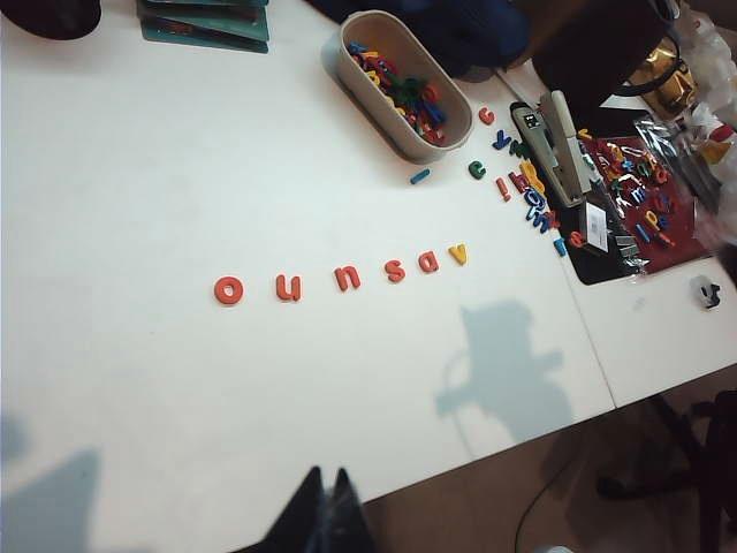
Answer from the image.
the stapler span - 134 millimetres
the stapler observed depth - 753 millimetres
